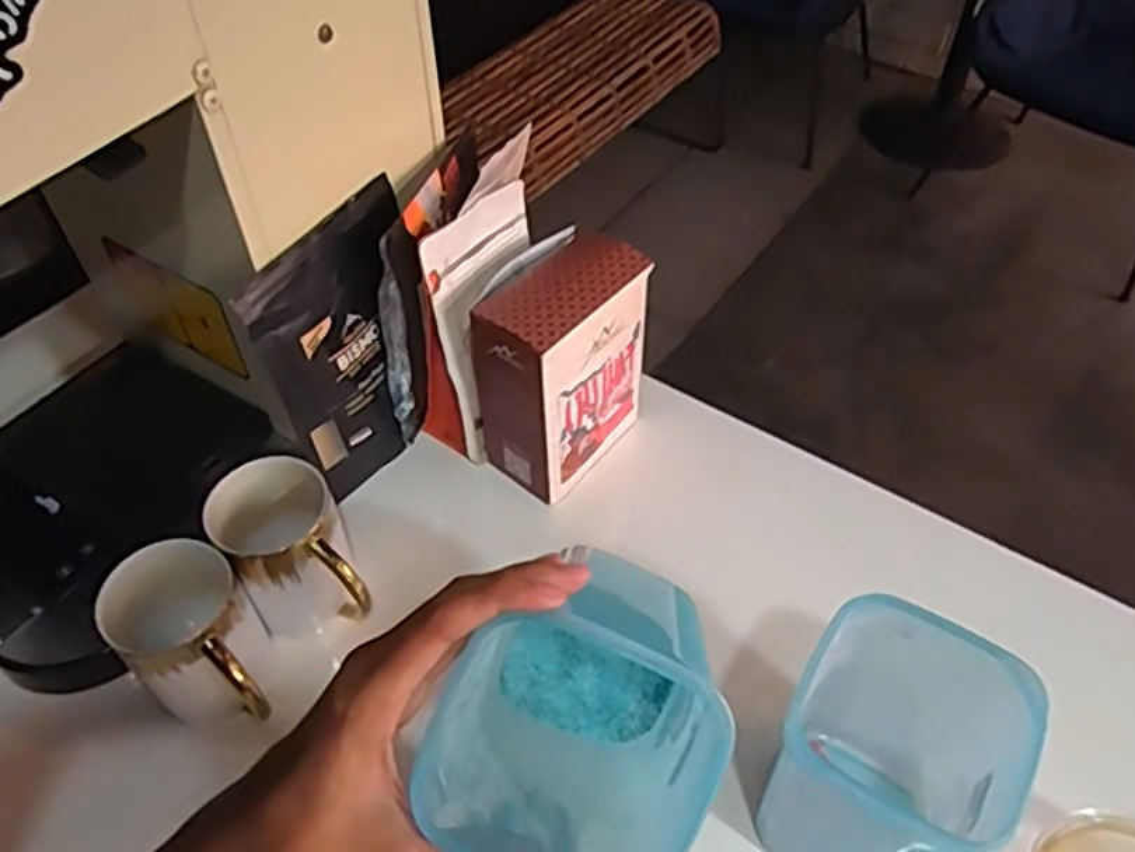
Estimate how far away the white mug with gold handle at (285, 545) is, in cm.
53.9
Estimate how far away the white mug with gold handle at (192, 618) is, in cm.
50.2
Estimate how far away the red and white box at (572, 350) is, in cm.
60.3
